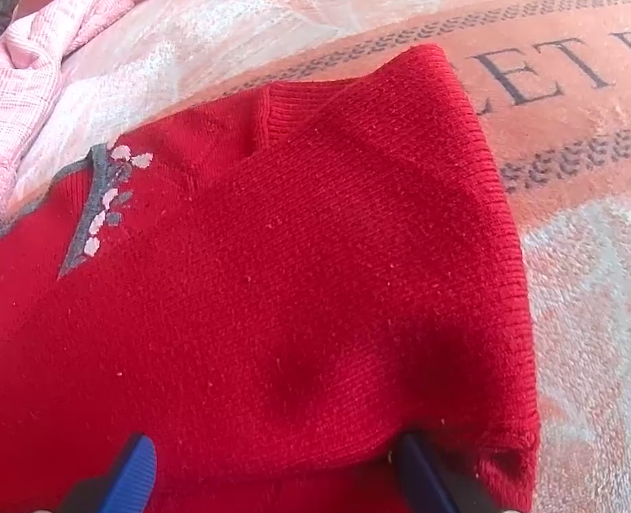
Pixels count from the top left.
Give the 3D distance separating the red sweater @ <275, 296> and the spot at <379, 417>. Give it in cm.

around 4.9 cm

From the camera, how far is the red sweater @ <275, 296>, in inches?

around 5.2 in

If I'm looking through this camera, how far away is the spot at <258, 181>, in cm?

around 15.6 cm

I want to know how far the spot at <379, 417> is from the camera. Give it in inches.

around 4.2 in

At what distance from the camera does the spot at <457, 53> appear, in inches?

around 7.1 in

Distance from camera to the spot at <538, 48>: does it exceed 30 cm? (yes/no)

no

